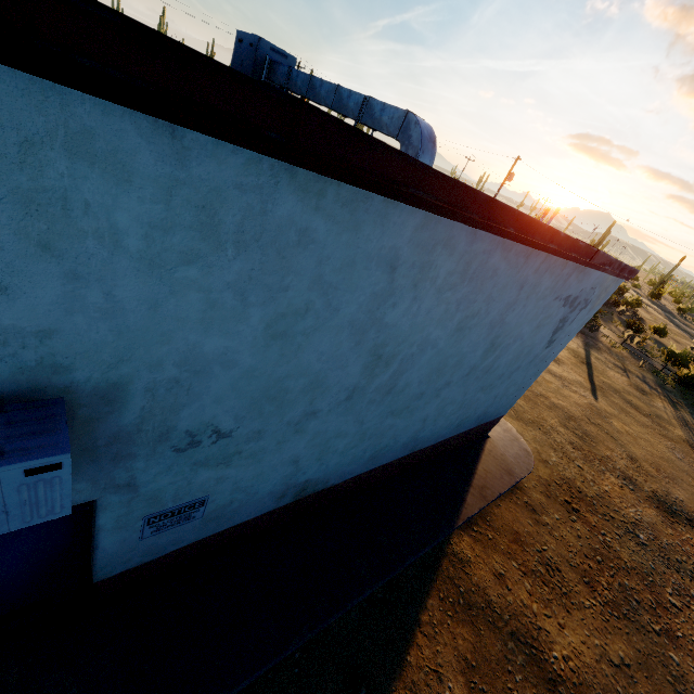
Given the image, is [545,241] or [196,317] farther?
[545,241]

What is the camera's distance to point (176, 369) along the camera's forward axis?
7.28ft

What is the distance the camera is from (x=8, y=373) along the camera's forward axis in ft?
5.50

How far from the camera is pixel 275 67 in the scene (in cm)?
795

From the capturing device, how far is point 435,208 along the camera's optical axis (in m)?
2.53

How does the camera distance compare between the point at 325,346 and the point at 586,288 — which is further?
the point at 586,288

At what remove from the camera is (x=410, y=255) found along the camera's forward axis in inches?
110

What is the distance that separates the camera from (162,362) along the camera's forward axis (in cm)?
213

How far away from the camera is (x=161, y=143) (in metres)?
1.44

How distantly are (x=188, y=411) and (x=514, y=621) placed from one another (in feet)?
20.2

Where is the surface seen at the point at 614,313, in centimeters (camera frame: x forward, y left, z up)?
(3638, -2802, 347)

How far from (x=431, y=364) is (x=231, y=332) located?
2814 mm

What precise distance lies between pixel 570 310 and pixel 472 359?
270 cm

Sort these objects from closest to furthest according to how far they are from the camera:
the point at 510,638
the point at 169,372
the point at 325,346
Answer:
the point at 169,372 < the point at 325,346 < the point at 510,638

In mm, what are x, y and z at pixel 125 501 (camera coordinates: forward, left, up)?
(2770, 1770, -1233)

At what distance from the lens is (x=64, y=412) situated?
180cm

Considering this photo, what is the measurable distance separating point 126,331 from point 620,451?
14.9 m

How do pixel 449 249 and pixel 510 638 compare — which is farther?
pixel 510 638

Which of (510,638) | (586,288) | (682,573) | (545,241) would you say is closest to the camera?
(545,241)

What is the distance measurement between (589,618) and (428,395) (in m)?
5.14

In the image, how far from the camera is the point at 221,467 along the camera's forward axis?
3234mm

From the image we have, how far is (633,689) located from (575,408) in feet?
30.7

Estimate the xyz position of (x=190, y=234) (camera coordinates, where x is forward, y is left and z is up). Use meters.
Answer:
(1.74, 0.79, 0.56)
